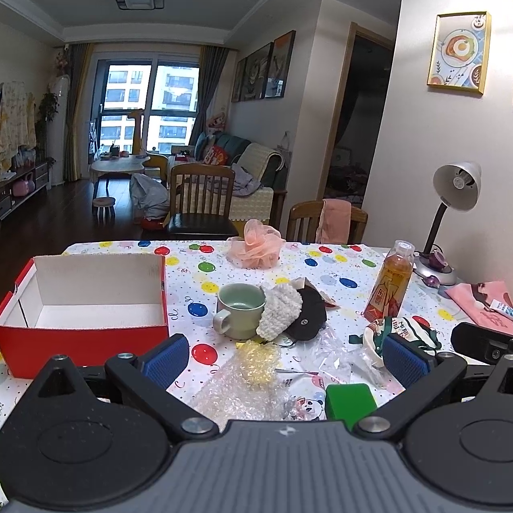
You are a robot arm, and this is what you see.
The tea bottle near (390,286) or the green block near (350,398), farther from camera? It would be the tea bottle.
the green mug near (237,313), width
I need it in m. That'd be about 0.066 m.
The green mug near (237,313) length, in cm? Probably 10.6 cm.
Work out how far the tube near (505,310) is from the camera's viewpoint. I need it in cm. 74.6 cm from the camera.
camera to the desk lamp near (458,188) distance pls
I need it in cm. I'd estimate 72.0 cm.
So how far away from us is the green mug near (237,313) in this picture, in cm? The depth is 48.1 cm.
